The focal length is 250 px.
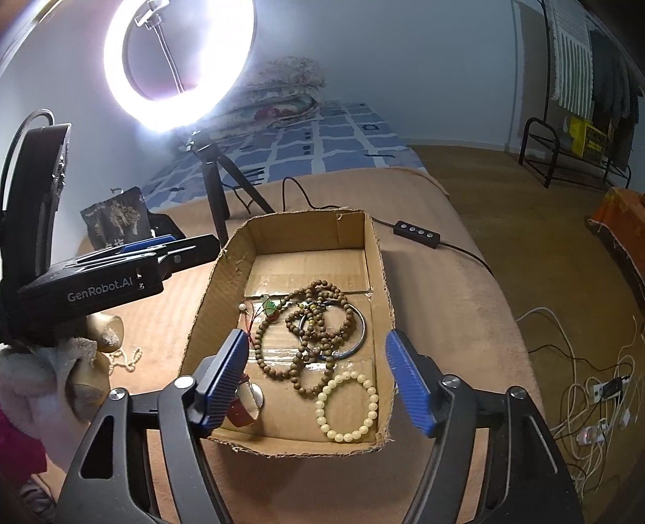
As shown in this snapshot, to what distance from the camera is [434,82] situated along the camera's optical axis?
1.098 meters

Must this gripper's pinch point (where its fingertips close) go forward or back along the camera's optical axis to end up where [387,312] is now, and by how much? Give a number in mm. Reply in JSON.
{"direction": "forward", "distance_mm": 70}

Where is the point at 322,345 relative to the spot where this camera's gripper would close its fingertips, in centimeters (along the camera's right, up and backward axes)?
(0.4, -3.9, -10.5)

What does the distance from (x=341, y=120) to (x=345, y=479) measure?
3.627ft

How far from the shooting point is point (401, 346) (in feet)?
0.317

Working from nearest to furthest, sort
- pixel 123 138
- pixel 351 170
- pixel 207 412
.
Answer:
pixel 207 412, pixel 351 170, pixel 123 138

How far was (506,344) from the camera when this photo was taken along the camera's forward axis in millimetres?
209

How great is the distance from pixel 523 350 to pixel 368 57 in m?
1.557

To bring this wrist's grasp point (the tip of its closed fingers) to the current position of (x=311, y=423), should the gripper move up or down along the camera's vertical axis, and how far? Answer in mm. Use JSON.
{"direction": "down", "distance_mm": 99}

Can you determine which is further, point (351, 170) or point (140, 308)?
point (351, 170)

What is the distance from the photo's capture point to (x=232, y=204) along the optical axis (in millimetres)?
490

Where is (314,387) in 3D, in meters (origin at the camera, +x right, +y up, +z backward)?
(-0.003, -0.109, -0.207)

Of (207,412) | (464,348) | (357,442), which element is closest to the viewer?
(207,412)

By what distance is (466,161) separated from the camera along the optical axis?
122.2 centimetres

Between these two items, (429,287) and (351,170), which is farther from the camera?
(351,170)

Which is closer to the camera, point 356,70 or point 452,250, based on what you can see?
point 452,250

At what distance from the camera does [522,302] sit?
1.853 ft

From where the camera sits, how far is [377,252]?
0.796ft

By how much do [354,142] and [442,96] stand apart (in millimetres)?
1097

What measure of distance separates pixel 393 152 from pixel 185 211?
1.799 ft

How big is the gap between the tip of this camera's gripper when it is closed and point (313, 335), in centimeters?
11.6

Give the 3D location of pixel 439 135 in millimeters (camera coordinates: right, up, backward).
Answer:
(833, 903, -1365)

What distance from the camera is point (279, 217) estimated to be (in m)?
0.313

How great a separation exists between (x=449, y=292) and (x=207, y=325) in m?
0.273

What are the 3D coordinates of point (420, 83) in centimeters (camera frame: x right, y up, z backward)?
(64.0, 113.9, -112.1)

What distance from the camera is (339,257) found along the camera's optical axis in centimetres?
32.5

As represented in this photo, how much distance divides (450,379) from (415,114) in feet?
5.553
